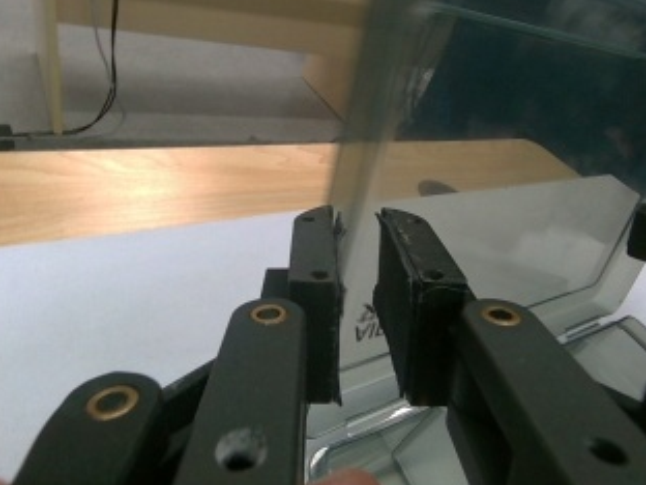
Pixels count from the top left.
Prompt: Depth to the spot at pixel (601, 48), please. (in inches) Roughly is fine. Number only.
Response: 6

Prompt: Depth to the spot at pixel (518, 90), please. (in inches) Roughly is fine. Number only.
Response: 6

Prompt: Depth to the spot at pixel (5, 289), please. (in inches) Roughly is fine. Number only.
Response: 7

Prompt: Depth to the spot at pixel (1, 384), please. (in inches) Roughly is fine. Number only.
Response: 6

Prompt: Depth to the spot at pixel (442, 293), please. (in inches) Roughly is fine. Number only.
Response: 3

Prompt: Depth to the spot at pixel (174, 324), please. (in inches) Roughly is fine. Number only.
Response: 8

Prompt: What is the distance between the camera and the spot at pixel (87, 115), in inches? Roughly is fine. Number only.
Response: 59

Prompt: distance from the spot at pixel (442, 293) to the spot at pixel (1, 384), in inches? Roughly is fine. Number only.
Response: 6

